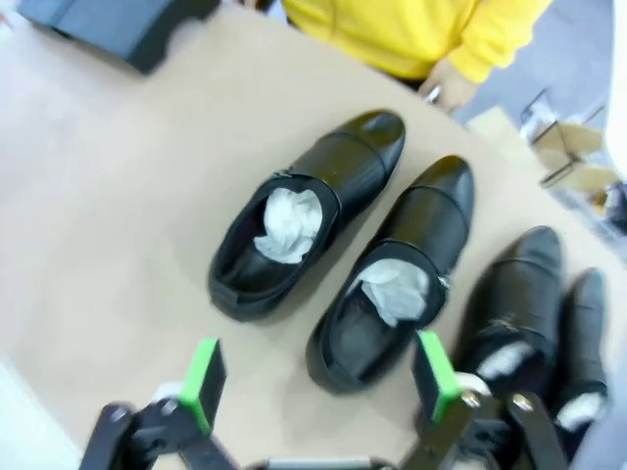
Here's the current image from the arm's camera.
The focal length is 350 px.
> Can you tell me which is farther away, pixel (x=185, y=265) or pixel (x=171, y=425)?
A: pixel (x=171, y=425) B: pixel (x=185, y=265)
B
